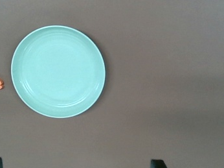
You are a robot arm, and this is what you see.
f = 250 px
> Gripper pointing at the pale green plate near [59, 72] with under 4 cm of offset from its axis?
no
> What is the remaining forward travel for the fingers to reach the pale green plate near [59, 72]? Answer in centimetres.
38.4
